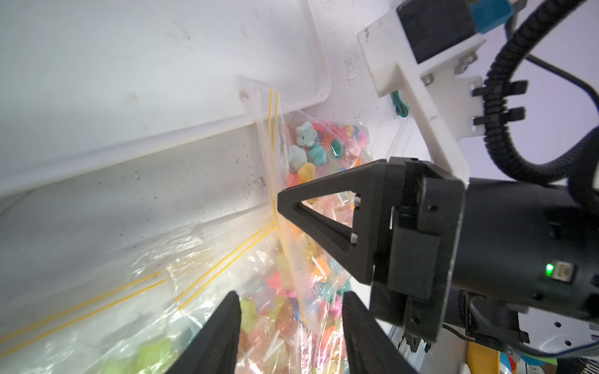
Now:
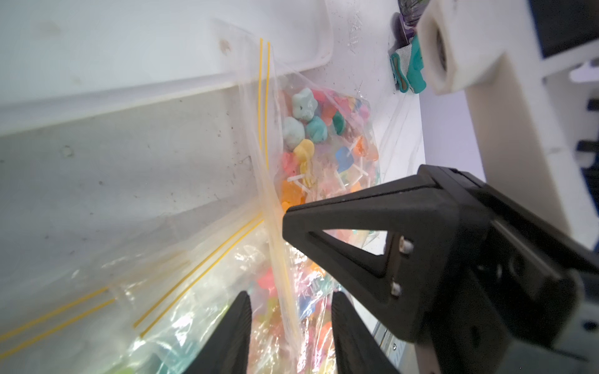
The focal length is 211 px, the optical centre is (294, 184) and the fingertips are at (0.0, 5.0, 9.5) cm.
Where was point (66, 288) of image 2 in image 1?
[129, 271]
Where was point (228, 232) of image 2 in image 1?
[243, 237]
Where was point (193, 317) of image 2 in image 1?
[215, 302]
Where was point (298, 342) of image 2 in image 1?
[302, 338]
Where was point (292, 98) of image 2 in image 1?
[295, 130]
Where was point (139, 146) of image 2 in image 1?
[181, 171]
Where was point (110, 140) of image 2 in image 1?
[162, 168]
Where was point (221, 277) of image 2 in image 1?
[237, 274]
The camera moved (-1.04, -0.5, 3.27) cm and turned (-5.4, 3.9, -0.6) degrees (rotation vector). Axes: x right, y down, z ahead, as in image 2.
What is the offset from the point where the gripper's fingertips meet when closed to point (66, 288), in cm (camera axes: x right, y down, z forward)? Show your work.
In image 1: (129, 271)
Lens distortion: small
Without the rotation = (129, 271) rotated by (5.4, -3.9, 0.6) degrees = (110, 251)
Parallax in x = 110 - 66 = 44 px
Pixels from centre = 110 - 294 = -184 px
Depth = (focal length * move right - pixels from centre * move ahead) / parallax = (211 * (-1.04) - (-184) * 3.27) / 44 = (-219.44 - (-601.68)) / 44 = 382.24 / 44 = 8.7 cm
Right of the camera ≈ -9.5 cm
Down from the camera ≈ 4.0 cm
Offset = (right, down, depth) - fingertips = (-9.5, 4.0, 8.7) - (0.0, 5.0, 9.5) = (-9.5, -1.0, -0.8) cm
Between the fingers? no
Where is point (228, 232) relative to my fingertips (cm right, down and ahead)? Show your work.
In image 1: (243, 237)
Lens distortion: small
Without the rotation = (243, 237) rotated by (5.4, -3.9, 0.6) degrees = (228, 216)
Parallax in y = 216 - 232 = -16 px
Pixels from centre = 216 - 184 = 32 px
Depth = (focal length * move down - pixels from centre * move ahead) / parallax = (211 * (-0.5) - 32 * 3.27) / (-16) = (-105.5 - 104.64) / (-16) = -210.14 / (-16) = 13.1 cm
Right of the camera ≈ -4.2 cm
Down from the camera ≈ 2.8 cm
Offset = (right, down, depth) - fingertips = (-4.2, 2.8, 13.1) - (0.0, 5.0, 9.5) = (-4.2, -2.2, 3.6) cm
Between the fingers? no
